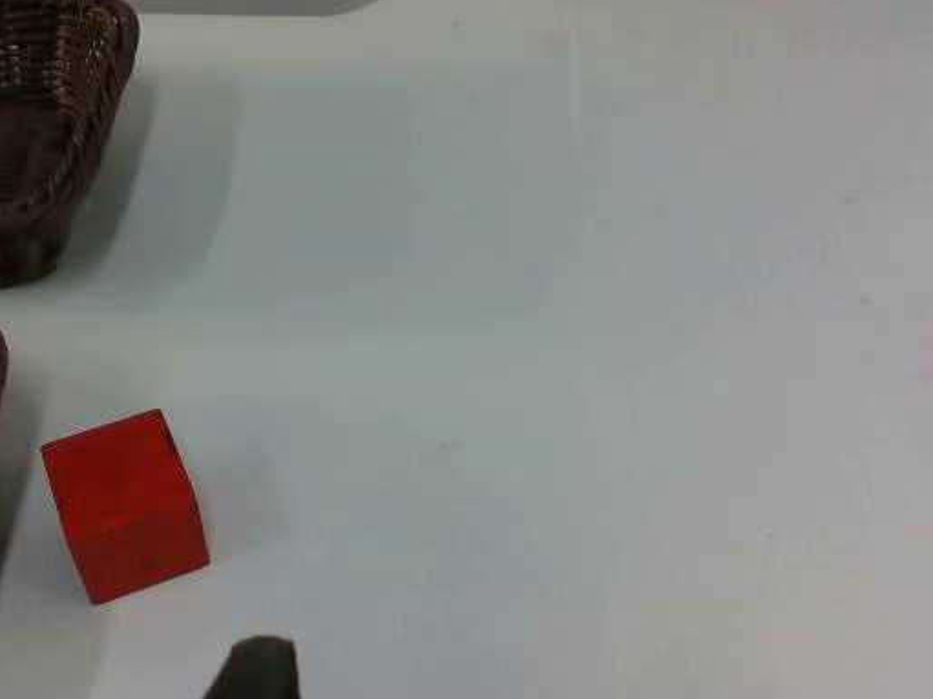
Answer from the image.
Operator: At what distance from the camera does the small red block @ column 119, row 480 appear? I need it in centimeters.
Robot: That's 41.8 cm.
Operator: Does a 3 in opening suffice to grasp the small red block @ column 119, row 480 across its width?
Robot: Yes
